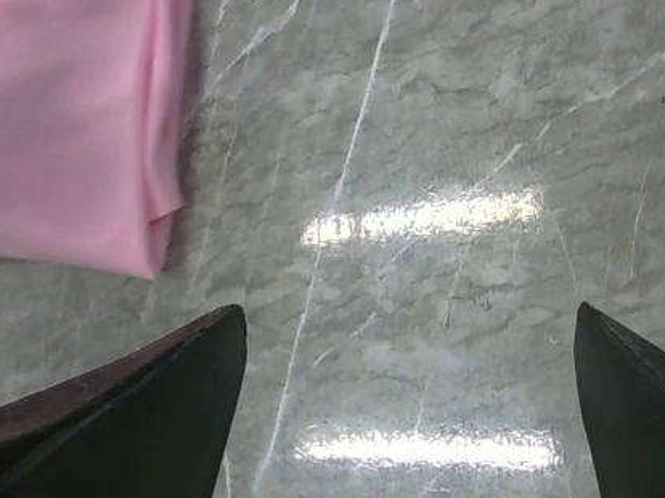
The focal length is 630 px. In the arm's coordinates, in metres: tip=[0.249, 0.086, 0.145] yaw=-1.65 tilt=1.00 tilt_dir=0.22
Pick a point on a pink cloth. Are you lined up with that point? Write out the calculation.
Pink cloth: at (42, 57)
Where the gripper would land, going straight down: (551, 306)
Error right in the picture ≈ -0.300 m
Error up in the picture ≈ 0.145 m
Picture right, in the arm's axes = (cos(yaw), sin(yaw)) = (cos(-1.65), sin(-1.65)) = (-0.079, -0.997)
Picture up, in the arm's axes = (-sin(yaw), cos(yaw)) = (0.997, -0.079)
Move = error right × picture right + error up × picture up = -0.300 × (-0.079, -0.997) + 0.145 × (0.997, -0.079) = (0.168, 0.288) m
Target = tip + move = (0.249, 0.086) + (0.168, 0.288) = (0.417, 0.374) m
Distance to move = √(0.168² + 0.288²) = 0.333 m
Lined up (within 0.02 m)? 0.333 ≥ 0.02, so no
